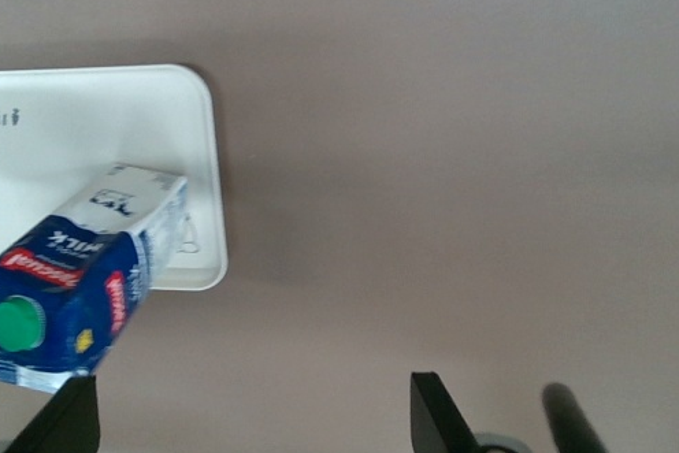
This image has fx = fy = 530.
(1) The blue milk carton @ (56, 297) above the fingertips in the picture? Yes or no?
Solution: Yes
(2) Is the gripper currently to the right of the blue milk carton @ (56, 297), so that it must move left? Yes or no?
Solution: Yes
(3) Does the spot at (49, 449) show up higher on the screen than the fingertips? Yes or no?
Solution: No
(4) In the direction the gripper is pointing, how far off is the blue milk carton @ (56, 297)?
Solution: Approximately 16 centimeters
